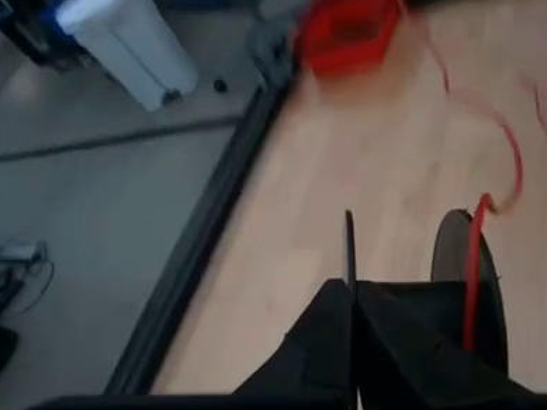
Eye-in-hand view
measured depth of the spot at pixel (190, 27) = 3.10m
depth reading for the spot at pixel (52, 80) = 3.86m
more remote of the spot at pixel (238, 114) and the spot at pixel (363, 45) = the spot at pixel (238, 114)
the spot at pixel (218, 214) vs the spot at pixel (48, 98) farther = the spot at pixel (48, 98)
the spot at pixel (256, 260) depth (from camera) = 0.43m
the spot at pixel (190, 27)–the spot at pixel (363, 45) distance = 2.85m
